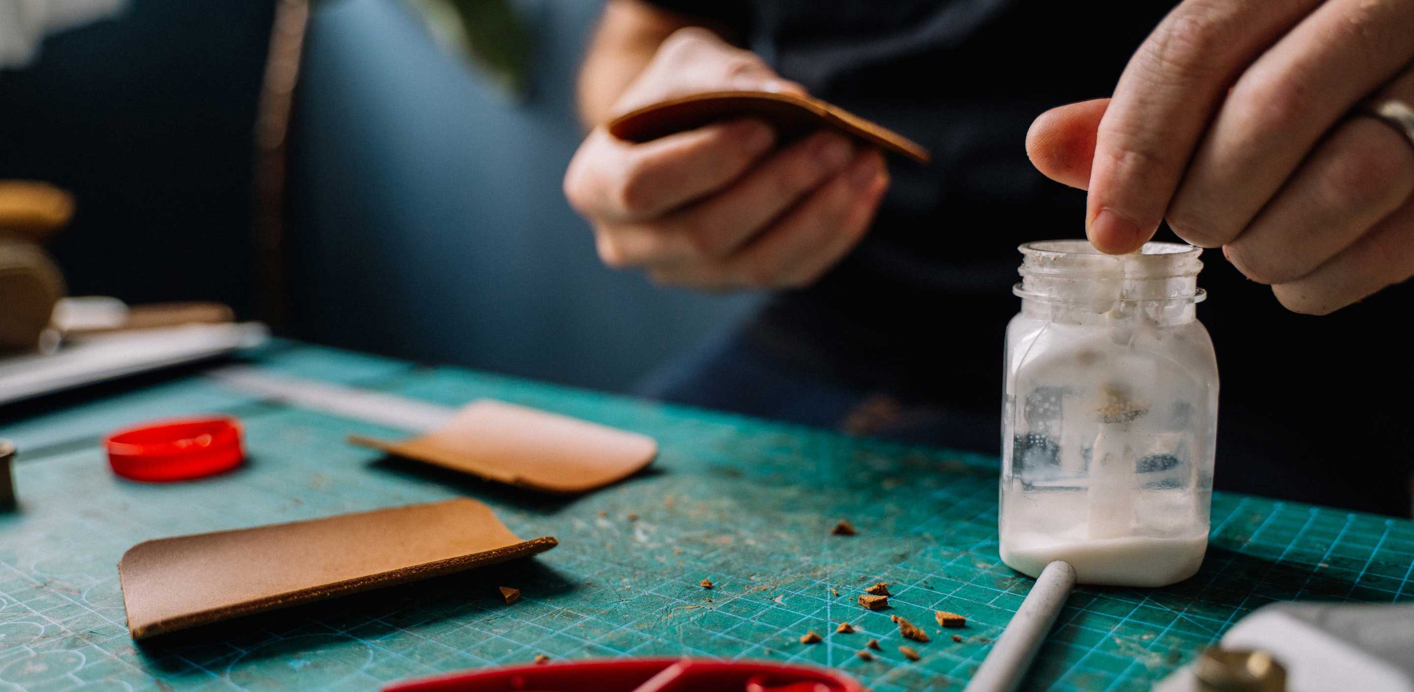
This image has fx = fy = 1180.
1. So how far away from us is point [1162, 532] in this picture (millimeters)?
The depth is 288 millimeters.
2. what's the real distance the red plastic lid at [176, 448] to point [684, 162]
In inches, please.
Best guess: 7.5 inches.
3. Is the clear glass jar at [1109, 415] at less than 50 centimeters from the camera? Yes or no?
yes
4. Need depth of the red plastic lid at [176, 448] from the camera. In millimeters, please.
Roughly 387 millimeters.
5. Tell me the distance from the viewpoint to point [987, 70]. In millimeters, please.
Roughly 480 millimeters.
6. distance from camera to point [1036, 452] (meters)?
Point [1036, 452] sits about 0.294 meters away.
